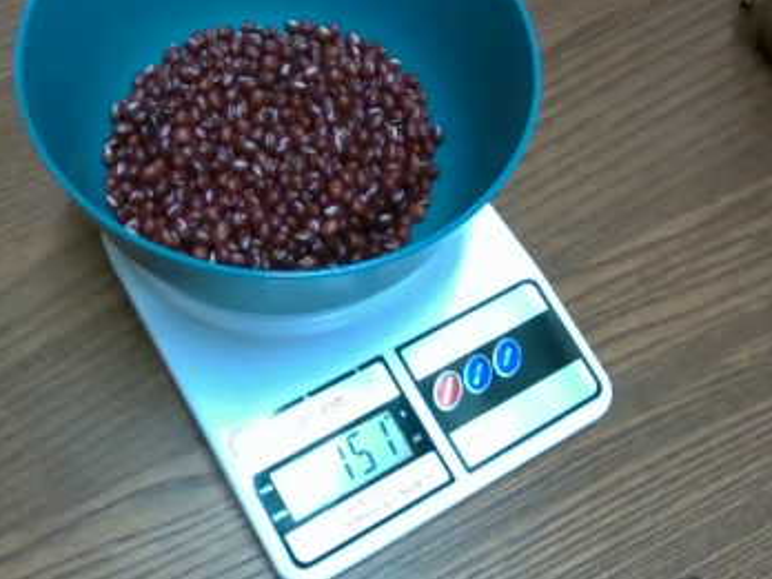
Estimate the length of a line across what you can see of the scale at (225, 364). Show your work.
Real size ≈ 15.0 cm
Edges: (197, 422), (520, 245)
Size in pixels = √((520 - 197)² + (422 - 245)²) = 368 px
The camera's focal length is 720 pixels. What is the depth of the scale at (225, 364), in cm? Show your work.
Distance = focal length · real size / size in pixels = 720 · 15.0 / 368 = 29.3 cm
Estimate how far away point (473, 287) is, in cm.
29.1
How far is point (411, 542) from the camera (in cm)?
27.5
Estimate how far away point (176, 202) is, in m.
0.26
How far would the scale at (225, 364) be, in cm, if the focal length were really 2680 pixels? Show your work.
Distance = focal length · real size / size in pixels = 2680 · 15.0 / 368 = 109.2 cm
